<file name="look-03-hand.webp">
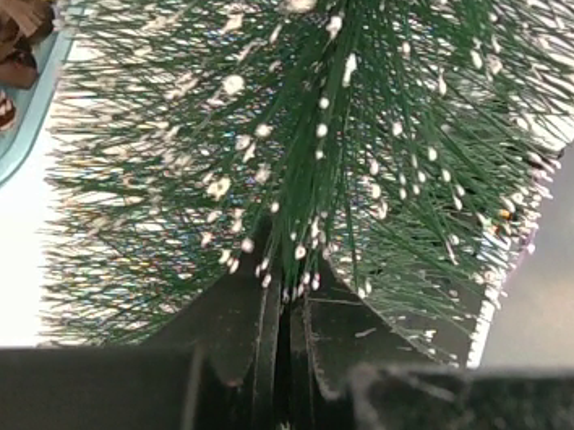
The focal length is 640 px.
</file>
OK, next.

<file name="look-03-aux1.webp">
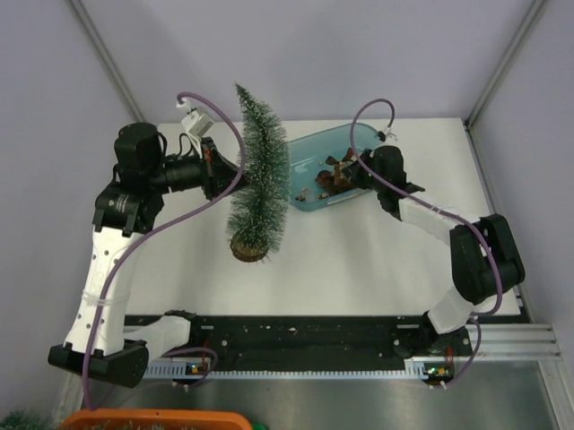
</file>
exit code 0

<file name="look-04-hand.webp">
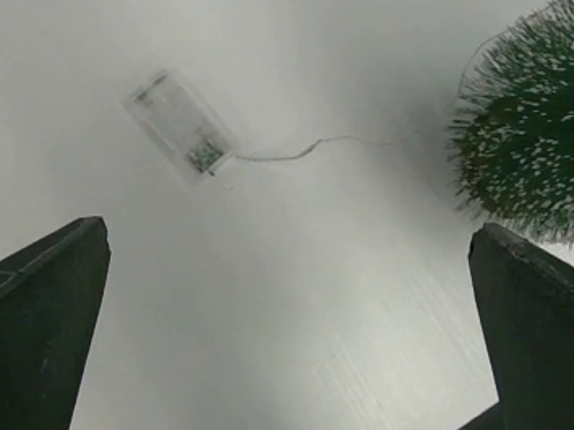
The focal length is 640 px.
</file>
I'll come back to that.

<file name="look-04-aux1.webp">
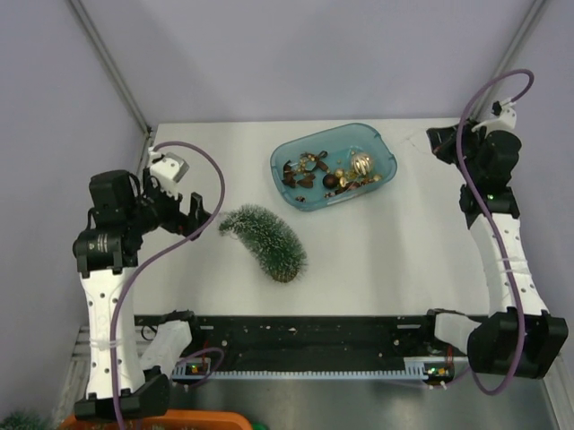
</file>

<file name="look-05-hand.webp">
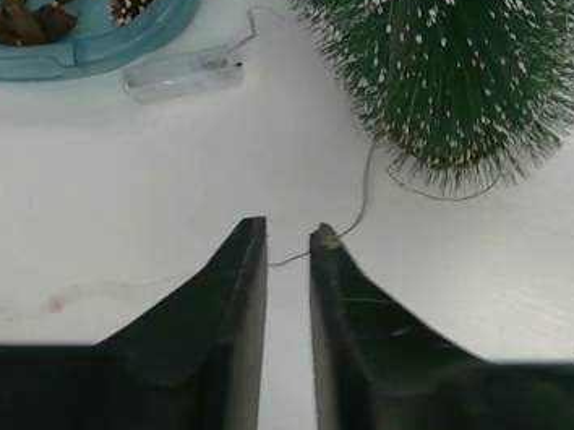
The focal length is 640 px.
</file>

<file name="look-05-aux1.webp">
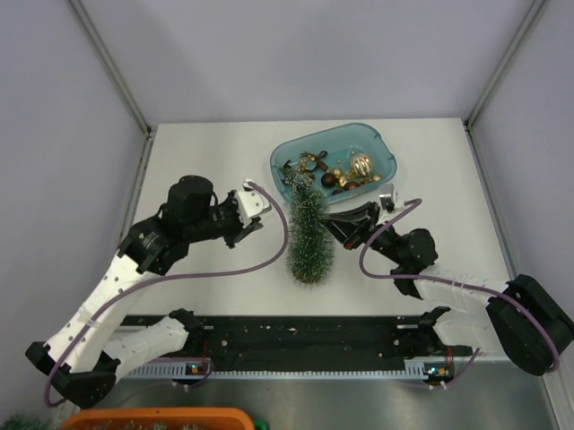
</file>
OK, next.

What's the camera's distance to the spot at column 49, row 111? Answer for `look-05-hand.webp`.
46.9 cm
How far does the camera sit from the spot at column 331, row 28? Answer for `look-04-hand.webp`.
45.7 cm
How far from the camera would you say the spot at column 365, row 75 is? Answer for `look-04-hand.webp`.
45.5 cm
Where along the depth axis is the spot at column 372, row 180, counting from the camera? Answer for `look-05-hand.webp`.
41.5 cm
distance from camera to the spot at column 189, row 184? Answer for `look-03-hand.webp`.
13.4 cm
